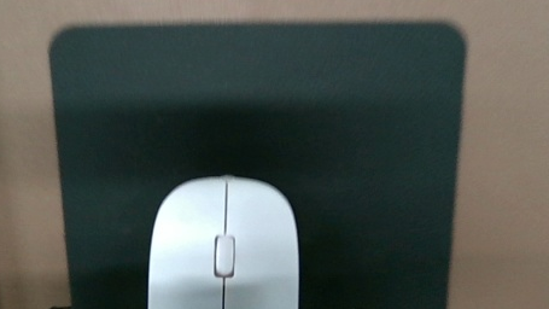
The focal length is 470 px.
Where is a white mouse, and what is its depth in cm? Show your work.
Location: (225, 251)
Opposite edges: (149, 300), (297, 304)
Span in pixels = √((297 − 149)² + (304 − 300)²) = 148 px
Physical span ≈ 6.2 cm
Distance = focal length × physical span / span in pixels = 470 × 6.2 / 148 = 19.7 cm
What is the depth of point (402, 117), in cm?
18.8
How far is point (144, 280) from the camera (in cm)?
19.8
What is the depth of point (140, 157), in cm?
18.8
